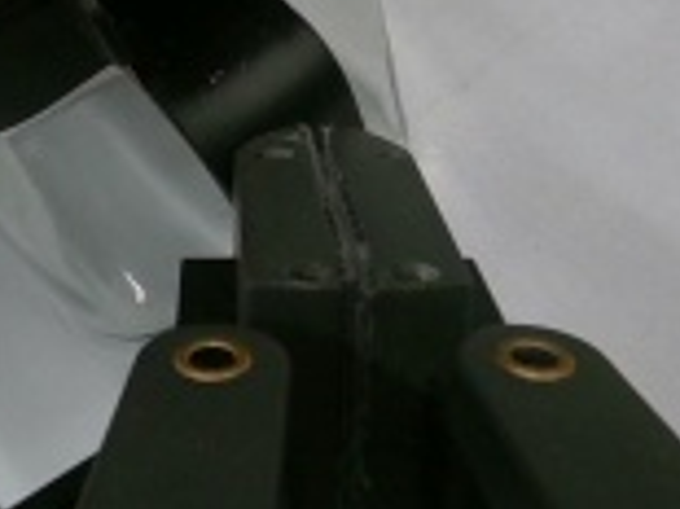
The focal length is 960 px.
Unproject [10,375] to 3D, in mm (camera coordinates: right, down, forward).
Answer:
(-62, 23, 176)

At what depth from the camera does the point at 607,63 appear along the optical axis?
184 millimetres

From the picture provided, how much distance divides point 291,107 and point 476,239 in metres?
0.088

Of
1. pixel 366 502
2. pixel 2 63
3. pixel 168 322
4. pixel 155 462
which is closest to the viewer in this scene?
pixel 155 462

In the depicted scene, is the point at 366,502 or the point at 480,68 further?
the point at 480,68

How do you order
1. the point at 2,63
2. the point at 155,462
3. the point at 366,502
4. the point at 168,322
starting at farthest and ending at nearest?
the point at 168,322, the point at 2,63, the point at 366,502, the point at 155,462

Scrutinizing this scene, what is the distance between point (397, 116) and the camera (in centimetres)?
17.7

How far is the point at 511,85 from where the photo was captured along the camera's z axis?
18.6cm

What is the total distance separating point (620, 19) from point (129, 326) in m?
0.111

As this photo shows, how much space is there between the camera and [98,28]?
102 millimetres

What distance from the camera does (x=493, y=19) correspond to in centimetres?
19.5

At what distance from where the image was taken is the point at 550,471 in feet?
0.205

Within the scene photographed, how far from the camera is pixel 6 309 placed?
0.183 metres

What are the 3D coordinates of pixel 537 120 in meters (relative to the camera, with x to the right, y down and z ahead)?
(0.036, -0.025, 0.181)

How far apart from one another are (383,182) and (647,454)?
0.035 meters

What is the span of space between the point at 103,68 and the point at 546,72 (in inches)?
3.88

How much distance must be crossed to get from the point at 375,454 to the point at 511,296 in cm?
9.0

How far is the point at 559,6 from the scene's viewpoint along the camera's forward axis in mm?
194

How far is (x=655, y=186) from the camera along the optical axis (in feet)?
0.559

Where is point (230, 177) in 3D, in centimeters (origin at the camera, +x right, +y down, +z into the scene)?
(-1.1, -0.7, 9.0)

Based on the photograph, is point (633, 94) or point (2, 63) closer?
point (2, 63)

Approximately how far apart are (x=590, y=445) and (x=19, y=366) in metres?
0.135

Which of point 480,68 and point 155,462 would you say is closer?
point 155,462
